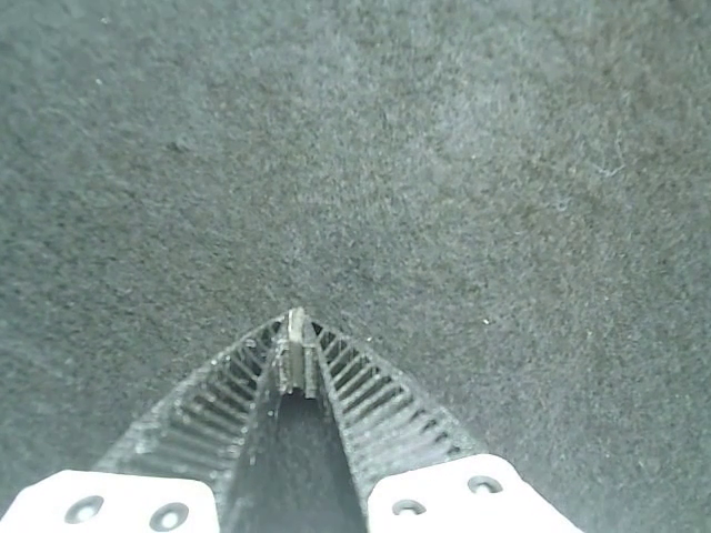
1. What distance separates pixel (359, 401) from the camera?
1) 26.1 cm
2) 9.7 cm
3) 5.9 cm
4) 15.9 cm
2) 9.7 cm
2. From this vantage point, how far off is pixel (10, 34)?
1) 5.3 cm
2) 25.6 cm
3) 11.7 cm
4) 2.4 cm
3) 11.7 cm
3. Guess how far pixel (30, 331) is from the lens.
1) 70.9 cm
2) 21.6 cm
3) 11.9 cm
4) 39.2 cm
3) 11.9 cm
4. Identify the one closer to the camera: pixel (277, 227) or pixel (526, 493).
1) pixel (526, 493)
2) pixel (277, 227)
1) pixel (526, 493)
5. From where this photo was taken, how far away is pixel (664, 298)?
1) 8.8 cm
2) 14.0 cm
2) 14.0 cm
